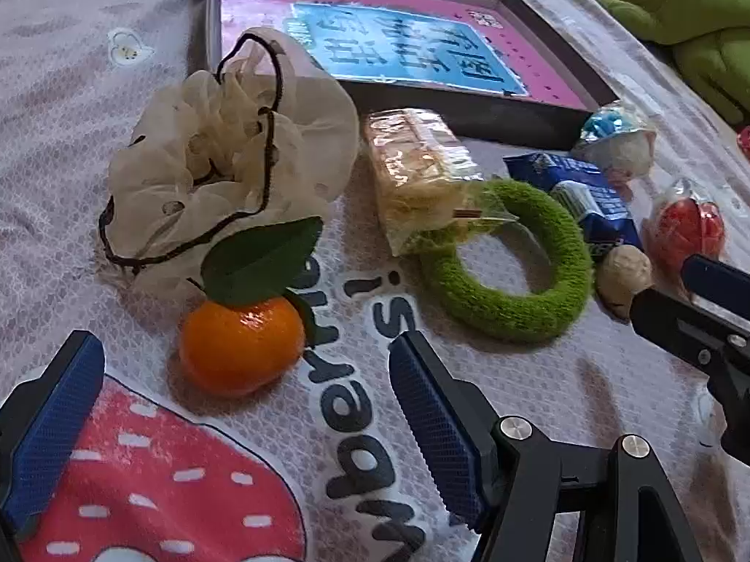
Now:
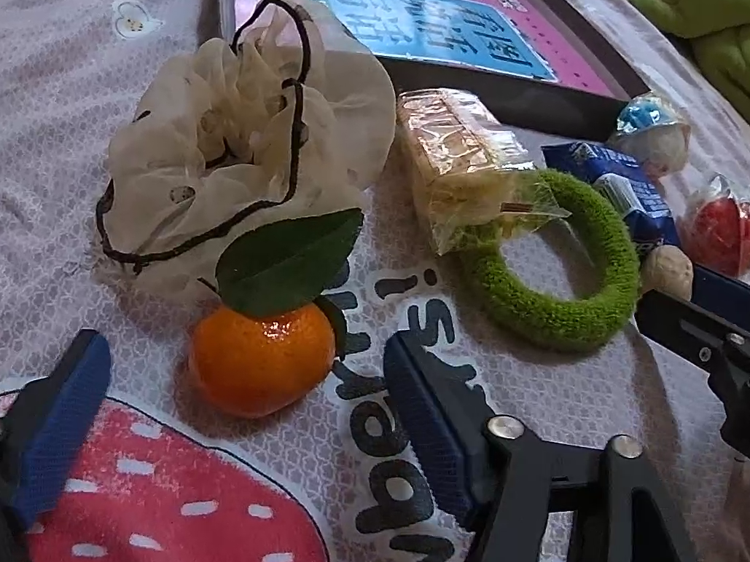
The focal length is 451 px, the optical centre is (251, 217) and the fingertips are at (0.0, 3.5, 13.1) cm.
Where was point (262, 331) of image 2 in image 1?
[239, 319]
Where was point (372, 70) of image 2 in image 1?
[338, 96]
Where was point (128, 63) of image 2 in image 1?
[123, 90]
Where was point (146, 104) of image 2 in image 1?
[141, 130]
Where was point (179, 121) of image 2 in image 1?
[169, 145]
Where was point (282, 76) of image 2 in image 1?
[259, 104]
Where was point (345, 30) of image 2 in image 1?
[313, 62]
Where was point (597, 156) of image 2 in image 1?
[556, 165]
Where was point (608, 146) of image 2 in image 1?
[571, 155]
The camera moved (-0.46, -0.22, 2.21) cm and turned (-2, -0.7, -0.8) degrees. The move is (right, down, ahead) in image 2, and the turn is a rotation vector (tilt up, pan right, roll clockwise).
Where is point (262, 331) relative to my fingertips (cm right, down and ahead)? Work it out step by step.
Same point in image 1: (239, 319)
Lens distortion: small
With the camera's turn undone = (239, 319) rotated by (2, 0.7, 0.8) degrees = (243, 302)
Shift in y = 302 - 331 = -29 px
Pixels from centre = 302 - 217 = 85 px
Depth = (focal length · move down - pixels from centre · move ahead) / shift = (451 · (-0.22) - 85 · 2.21) / (-29) = (-99.22 - 187.85) / (-29) = -287.07 / (-29) = 9.9 cm
Right of the camera = (x - centre x) · depth / focal length = (262 - 251) · 9.9 / 451 = 0.2 cm
Down from the camera = (y - centre y) · depth / focal length = (331 - 217) · 9.9 / 451 = 2.5 cm
From the fingertips = (right, down, depth) - fingertips = (0.2, 2.5, 9.9) - (0.0, 3.5, 13.1) = (0.2, -1.0, -3.2) cm
Between the fingers? maybe
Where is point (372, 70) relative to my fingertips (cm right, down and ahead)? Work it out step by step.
Same point in image 1: (338, 96)
Lens distortion: too large to triangulate
Estimated depth ≈ 13.9 cm
Right of the camera ≈ 4.0 cm
Down from the camera ≈ -4.8 cm
From the fingertips = (right, down, depth) - fingertips = (4.0, -4.8, 13.9) - (0.0, 3.5, 13.1) = (4.0, -8.3, 0.8) cm
Between the fingers? no
